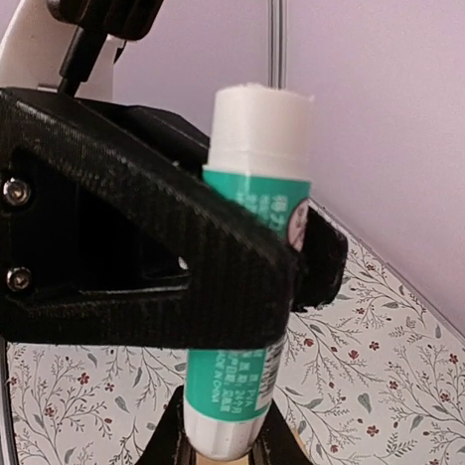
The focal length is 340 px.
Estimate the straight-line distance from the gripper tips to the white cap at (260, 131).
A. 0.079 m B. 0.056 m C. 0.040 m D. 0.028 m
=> A
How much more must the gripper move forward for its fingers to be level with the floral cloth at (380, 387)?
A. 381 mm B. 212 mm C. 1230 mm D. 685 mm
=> B
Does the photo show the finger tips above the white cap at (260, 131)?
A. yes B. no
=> B
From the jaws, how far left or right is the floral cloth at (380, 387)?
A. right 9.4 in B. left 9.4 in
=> A
